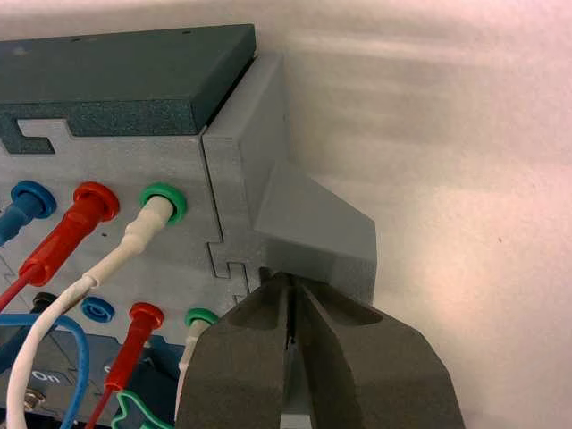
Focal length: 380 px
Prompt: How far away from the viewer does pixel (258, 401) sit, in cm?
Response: 7 centimetres.

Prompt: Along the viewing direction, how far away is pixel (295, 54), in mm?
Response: 162 millimetres.

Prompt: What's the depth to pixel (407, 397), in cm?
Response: 7 centimetres.

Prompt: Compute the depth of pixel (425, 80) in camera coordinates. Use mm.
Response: 161 millimetres.

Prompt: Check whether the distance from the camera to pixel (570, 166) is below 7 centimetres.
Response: No.

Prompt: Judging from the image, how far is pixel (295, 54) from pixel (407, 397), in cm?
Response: 14 centimetres.

